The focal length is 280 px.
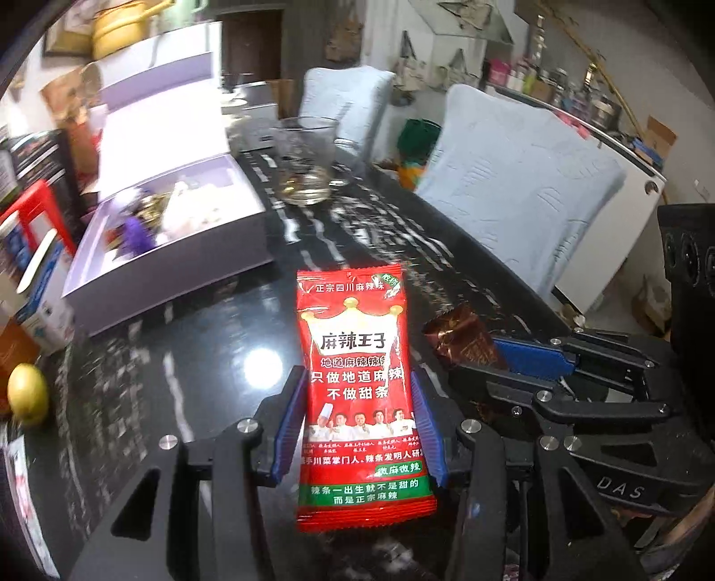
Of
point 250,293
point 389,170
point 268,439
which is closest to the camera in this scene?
point 268,439

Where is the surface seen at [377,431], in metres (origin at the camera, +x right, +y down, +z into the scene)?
(0.009, 0.052, 0.102)

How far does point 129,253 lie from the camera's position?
24.1cm

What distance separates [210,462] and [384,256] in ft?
0.824

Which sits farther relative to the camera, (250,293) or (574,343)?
(250,293)

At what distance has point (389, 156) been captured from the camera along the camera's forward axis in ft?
6.773

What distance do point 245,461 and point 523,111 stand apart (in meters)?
0.716

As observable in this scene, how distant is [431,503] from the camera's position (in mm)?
84

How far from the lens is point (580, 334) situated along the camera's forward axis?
0.403 feet

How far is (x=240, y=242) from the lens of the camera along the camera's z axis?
0.230m

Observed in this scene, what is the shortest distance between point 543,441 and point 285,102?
52.50 inches

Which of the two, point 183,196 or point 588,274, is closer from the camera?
point 183,196

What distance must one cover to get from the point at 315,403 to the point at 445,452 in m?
0.058

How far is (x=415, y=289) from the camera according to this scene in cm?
25.4

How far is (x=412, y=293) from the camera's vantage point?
0.251 metres

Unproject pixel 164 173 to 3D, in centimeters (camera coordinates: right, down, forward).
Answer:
(-28.0, -18.9, 29.6)

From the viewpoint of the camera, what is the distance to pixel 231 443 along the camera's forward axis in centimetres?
6.7

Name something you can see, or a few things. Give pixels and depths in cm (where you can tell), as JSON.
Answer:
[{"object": "black marble table", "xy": [215, 358], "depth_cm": 18.9}, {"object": "chocolate packet", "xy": [465, 340], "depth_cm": 13.1}, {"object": "red spicy-snack packet", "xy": [358, 380], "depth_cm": 11.4}, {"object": "open lilac box", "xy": [170, 250], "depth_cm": 19.3}, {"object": "yellow-green fruit", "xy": [27, 393]}, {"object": "glass jug", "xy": [309, 166]}]
